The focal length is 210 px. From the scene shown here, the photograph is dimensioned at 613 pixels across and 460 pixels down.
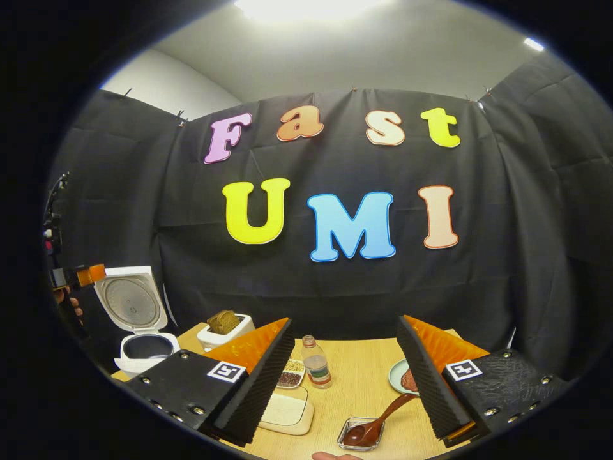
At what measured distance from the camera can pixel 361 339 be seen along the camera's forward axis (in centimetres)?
73.5

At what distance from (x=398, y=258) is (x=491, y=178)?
62.8 cm

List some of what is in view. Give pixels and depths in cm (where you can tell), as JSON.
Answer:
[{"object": "pale wooden desk", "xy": [357, 377], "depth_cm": 42.3}, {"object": "pale flat tray", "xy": [285, 413]}, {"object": "small bottle", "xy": [317, 362], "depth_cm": 39.0}, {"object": "plate", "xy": [395, 377], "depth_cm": 36.9}, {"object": "dark brown wooden spoon", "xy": [376, 421]}]

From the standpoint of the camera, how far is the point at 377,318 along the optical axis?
2.385ft

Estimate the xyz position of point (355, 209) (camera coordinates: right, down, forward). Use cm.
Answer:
(19.4, -9.1, 79.1)

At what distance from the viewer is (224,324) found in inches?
21.02

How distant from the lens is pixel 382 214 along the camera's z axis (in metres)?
0.766

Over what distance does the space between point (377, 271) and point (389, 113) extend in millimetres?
862

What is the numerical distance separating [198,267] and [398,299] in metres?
0.924

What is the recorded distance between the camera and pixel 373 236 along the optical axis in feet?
2.508

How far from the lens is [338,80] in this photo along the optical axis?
5.527 ft

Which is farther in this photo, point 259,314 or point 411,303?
point 259,314

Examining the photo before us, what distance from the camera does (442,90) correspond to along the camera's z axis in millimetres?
1368

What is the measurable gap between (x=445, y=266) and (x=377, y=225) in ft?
1.135

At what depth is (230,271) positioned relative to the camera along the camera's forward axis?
87.2cm

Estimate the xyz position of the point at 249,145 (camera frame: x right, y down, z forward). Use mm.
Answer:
(-299, -465, 918)

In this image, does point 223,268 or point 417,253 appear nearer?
point 417,253

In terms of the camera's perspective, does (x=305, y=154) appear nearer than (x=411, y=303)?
No
